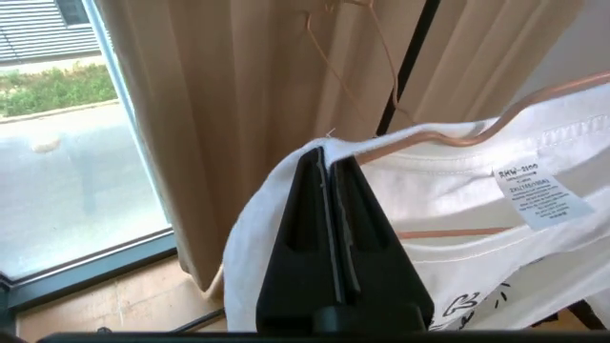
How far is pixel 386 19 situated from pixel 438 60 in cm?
25.5

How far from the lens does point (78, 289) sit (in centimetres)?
114.8

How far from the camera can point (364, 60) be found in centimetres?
76.4

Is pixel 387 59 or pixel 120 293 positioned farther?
pixel 120 293

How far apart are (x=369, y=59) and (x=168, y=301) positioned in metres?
1.108

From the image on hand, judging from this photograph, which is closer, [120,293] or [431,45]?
[431,45]

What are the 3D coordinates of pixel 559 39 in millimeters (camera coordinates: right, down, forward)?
(861, -444, 1014)

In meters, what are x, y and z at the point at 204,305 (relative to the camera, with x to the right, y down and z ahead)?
(-0.373, 0.510, 1.178)

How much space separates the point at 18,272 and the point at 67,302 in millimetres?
196

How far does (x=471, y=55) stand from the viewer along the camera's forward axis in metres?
0.894

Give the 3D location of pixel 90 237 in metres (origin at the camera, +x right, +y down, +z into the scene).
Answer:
(-0.781, 0.241, 1.129)

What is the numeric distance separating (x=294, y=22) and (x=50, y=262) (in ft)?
4.038

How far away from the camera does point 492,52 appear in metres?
0.917

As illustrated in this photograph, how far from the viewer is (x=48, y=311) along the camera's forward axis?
3.633ft

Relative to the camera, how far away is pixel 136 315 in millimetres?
1125

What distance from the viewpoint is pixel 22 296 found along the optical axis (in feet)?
3.531

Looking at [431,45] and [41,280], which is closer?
[431,45]

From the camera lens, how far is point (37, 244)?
104.3cm

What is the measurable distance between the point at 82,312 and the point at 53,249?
0.255 metres

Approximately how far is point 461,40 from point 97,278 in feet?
4.848

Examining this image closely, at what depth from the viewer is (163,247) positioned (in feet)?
4.160
